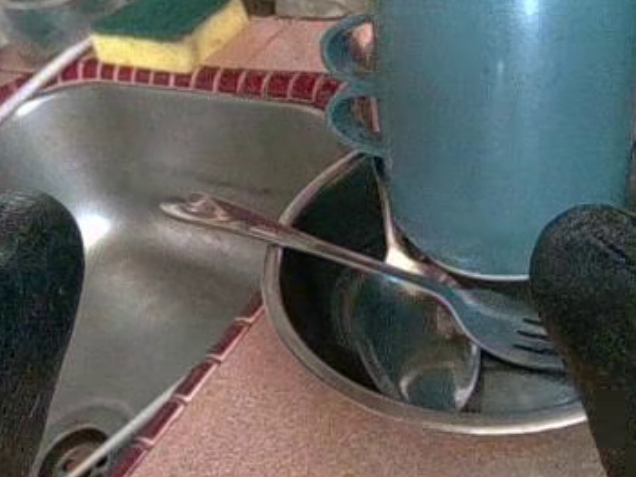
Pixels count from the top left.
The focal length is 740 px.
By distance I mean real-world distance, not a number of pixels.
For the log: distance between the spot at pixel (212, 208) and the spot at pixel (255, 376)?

6.4 cm

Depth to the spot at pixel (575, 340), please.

9.6 cm

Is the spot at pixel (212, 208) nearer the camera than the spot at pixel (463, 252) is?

no

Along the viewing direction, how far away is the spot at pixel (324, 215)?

27.8 cm

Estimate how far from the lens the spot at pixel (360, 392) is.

21.2 cm

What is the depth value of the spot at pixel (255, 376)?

25.7 cm

